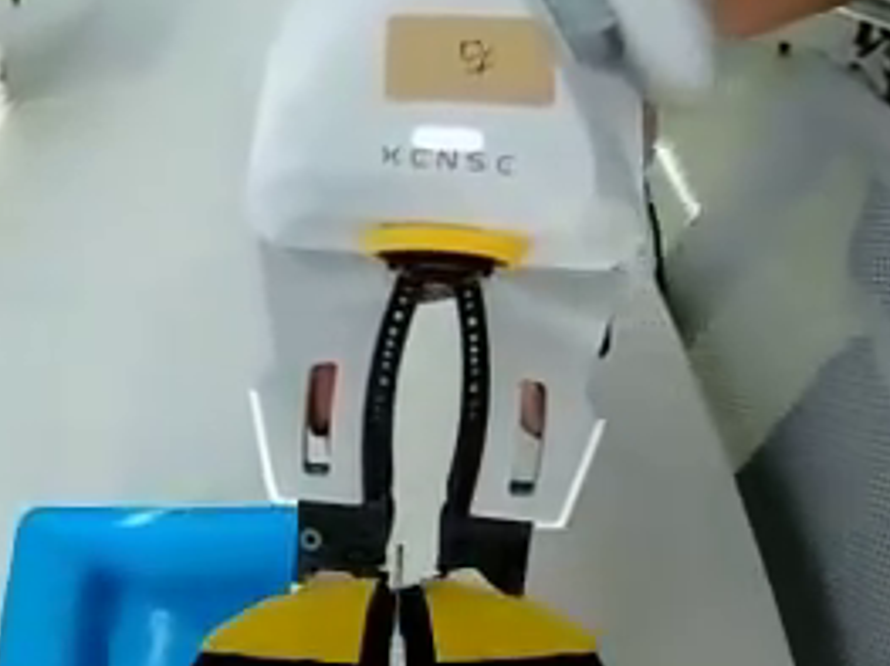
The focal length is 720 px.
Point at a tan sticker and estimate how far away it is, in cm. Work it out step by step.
Pixel: (441, 55)
Opposite edges: (386, 56), (551, 63)
Apparent span = sqrt((551 - 386)^2 + (63 - 56)^2) = 165 px
Physical span: about 2.5 cm
Depth = focal length * physical span / apparent span = 720 * 2.5 / 165 = 10.9 cm
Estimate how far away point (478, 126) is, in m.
0.101
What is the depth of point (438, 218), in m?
0.105
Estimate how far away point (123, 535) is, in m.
0.257
